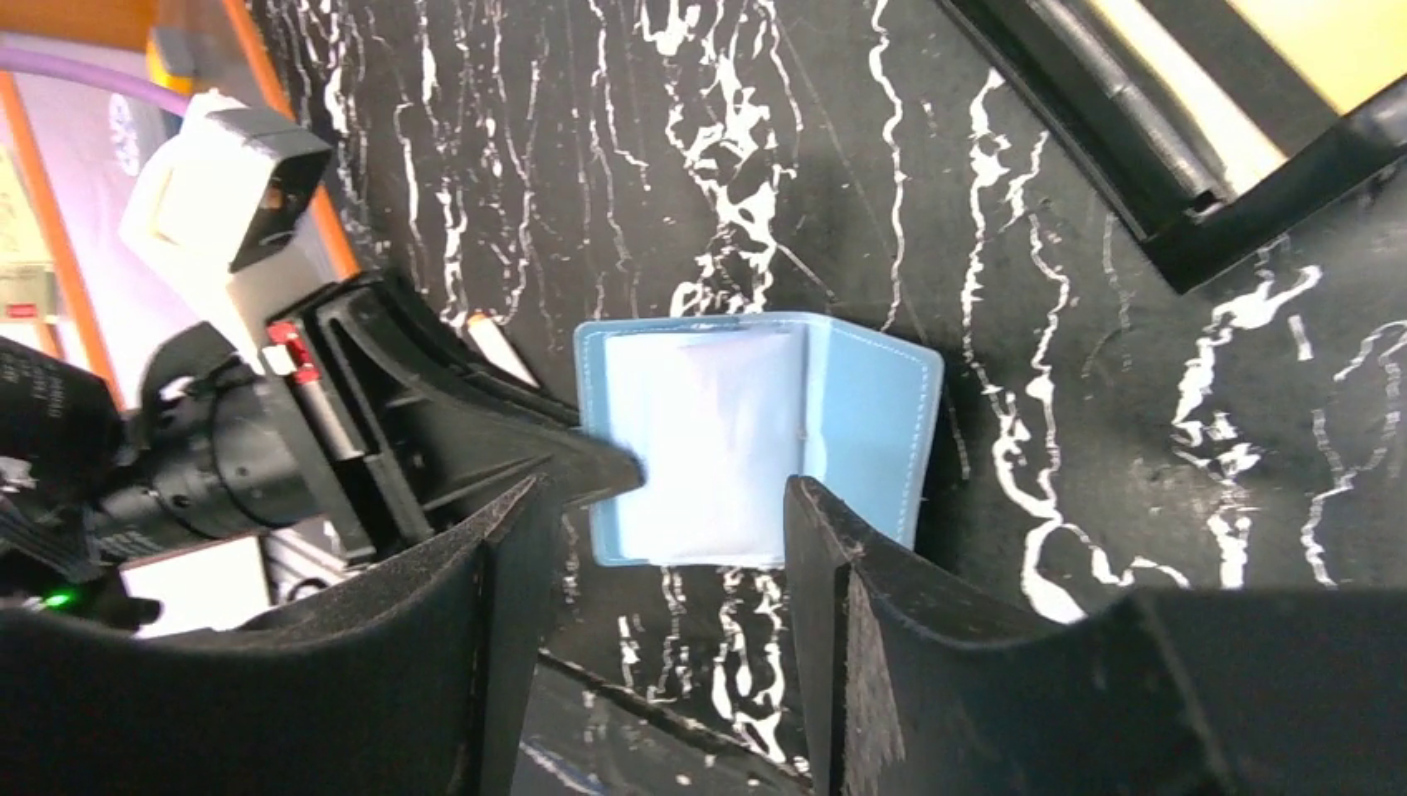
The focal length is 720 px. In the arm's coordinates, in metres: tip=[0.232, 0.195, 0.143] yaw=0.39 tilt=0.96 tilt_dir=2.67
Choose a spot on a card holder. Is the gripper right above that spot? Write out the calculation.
Card holder: pixel (745, 398)
Where the gripper would land: (904, 411)
Offset right in the image: about -0.058 m
Offset up in the image: about -0.002 m
Image right, in the arm's axes = (cos(yaw), sin(yaw)) = (cos(0.39), sin(0.39)) = (0.925, 0.380)
Image up, in the arm's axes = (-sin(yaw), cos(yaw)) = (-0.380, 0.925)
Move = offset right * image right + offset up * image up = -0.058 * (0.925, 0.380) + (-0.002) * (-0.380, 0.925) = (-0.053, -0.024) m
Target = tip + move = (0.232, 0.195) + (-0.053, -0.024) = (0.179, 0.171) m
Length of the move = sqrt((-0.053)^2 + (-0.024)^2) = 0.058 m
Lined up (within 0.02 m)? 0.058 >= 0.02, so no
